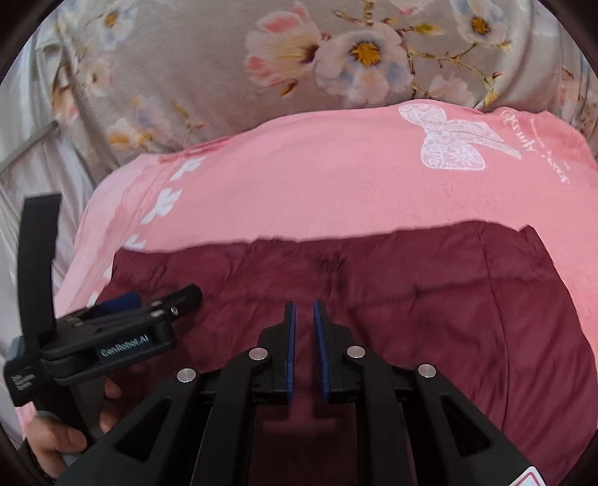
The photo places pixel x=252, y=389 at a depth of 6.3 centimetres.
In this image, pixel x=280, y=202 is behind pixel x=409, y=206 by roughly 7.1 centimetres.
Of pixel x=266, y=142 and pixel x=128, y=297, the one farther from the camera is pixel x=266, y=142.
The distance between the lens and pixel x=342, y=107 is 47.2 centimetres.
